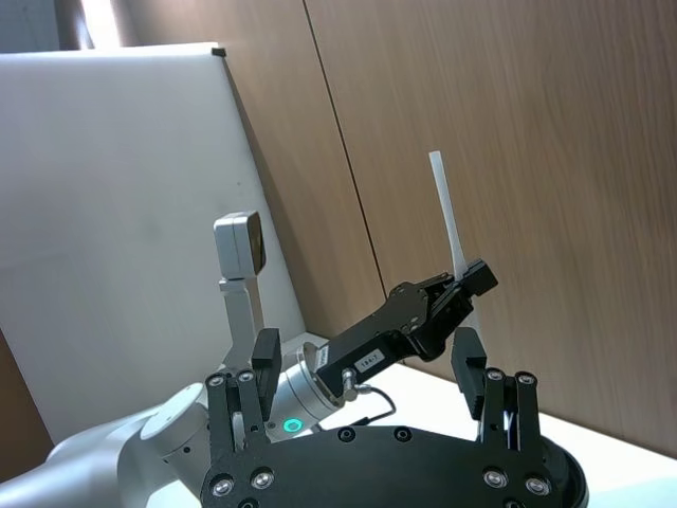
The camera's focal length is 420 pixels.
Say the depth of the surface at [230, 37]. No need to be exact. Around 30 inches
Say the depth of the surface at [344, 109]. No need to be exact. Around 22 inches
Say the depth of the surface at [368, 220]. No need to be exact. Around 24 inches
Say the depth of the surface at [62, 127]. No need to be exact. Around 28 inches
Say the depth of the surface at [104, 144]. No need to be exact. Around 30 inches
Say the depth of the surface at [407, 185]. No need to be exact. Around 21 inches
